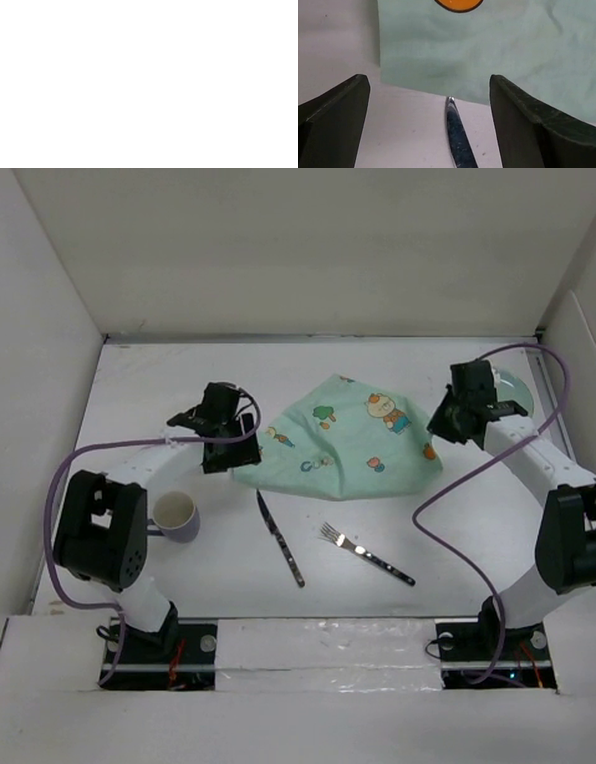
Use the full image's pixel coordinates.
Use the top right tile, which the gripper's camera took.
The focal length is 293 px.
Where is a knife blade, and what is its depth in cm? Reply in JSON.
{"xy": [463, 160], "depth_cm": 23.5}
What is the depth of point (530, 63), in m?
0.213
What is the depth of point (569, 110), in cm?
23.9
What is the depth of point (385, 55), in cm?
18.8
